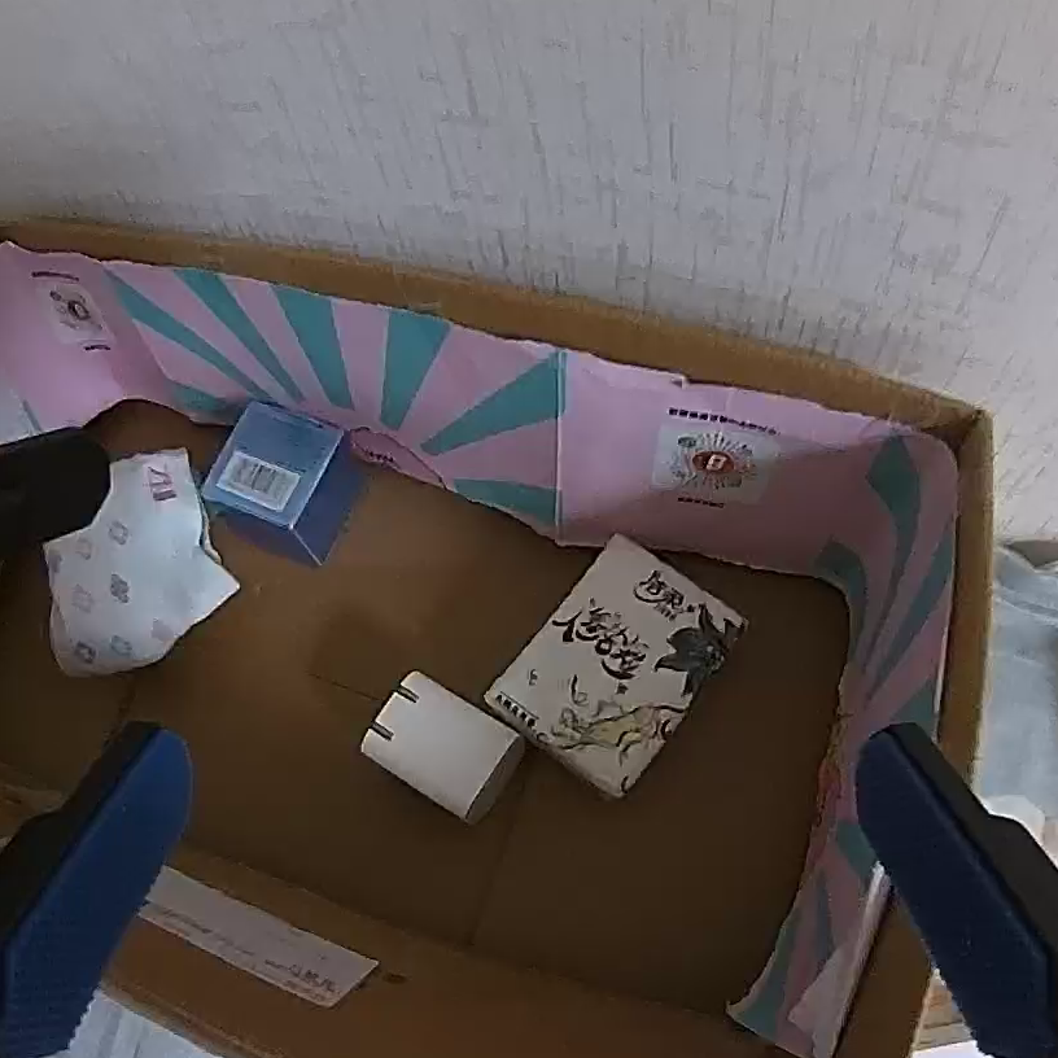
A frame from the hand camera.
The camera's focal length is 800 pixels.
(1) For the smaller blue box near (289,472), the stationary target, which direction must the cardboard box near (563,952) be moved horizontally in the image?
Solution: left
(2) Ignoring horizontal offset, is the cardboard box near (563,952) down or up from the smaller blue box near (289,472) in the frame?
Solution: down
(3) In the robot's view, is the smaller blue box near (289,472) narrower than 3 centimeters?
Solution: no
